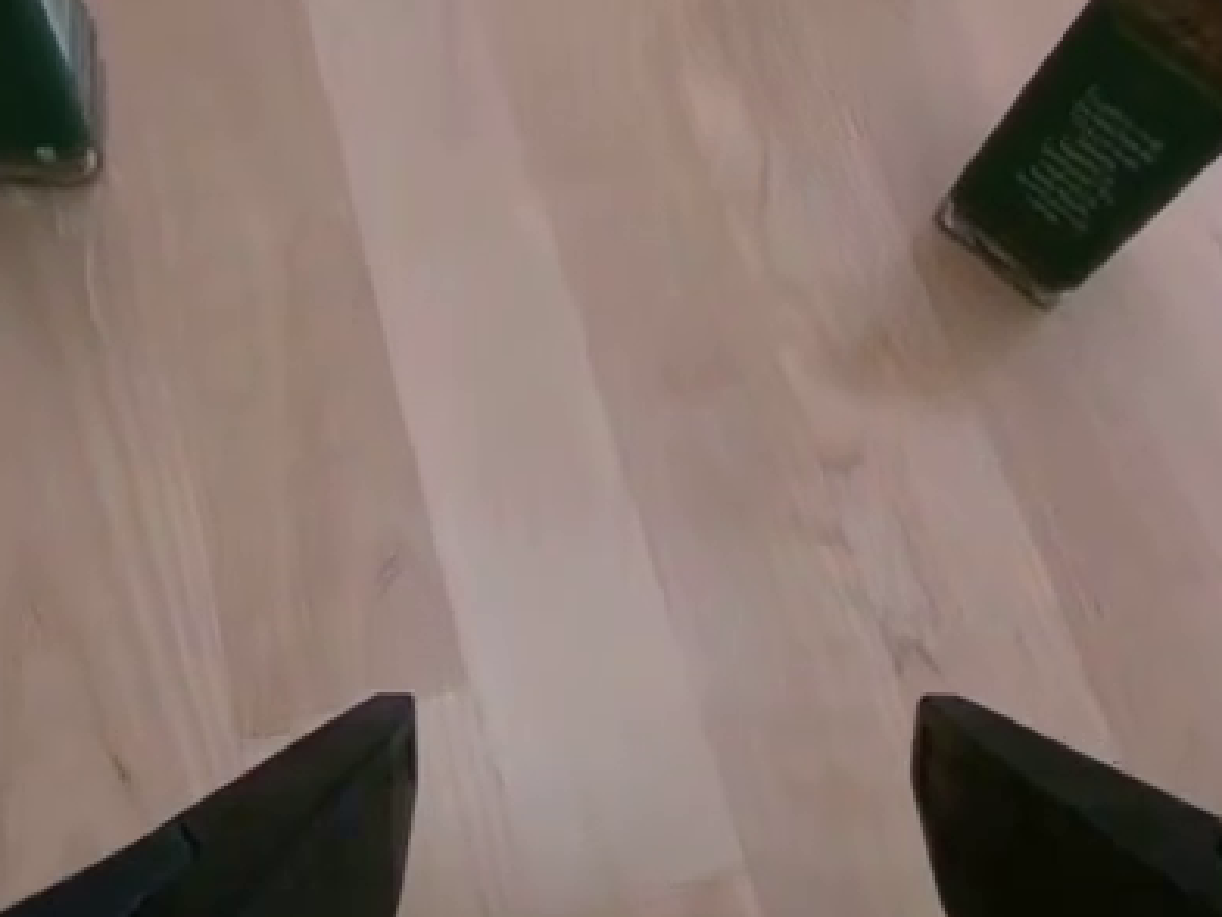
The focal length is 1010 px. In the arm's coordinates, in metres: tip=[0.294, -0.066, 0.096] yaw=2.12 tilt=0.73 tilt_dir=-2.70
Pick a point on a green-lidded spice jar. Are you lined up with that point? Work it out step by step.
Green-lidded spice jar: at (1170, 67)
Where the gripper would land if lowered straight down: (567, 834)
Gap right in the picture ≈ 0.114 m
Gap up in the picture ≈ 0.144 m
Picture right, in the arm's axes = (cos(yaw), sin(yaw)) = (cos(2.12), sin(2.12)) = (-0.522, 0.853)
Picture up, in the arm's axes = (-sin(yaw), cos(yaw)) = (-0.853, -0.522)
Move = gap right × picture right + gap up × picture up = 0.114 × (-0.522, 0.853) + 0.144 × (-0.853, -0.522) = (-0.182, 0.022) m
Goal = tip + move = (0.294, -0.066) + (-0.182, 0.022) = (0.112, -0.044) m
Distance to move = √((-0.182)² + 0.022²) = 0.183 m
Lined up (within 0.02 m)? 0.183 ≥ 0.02, so no
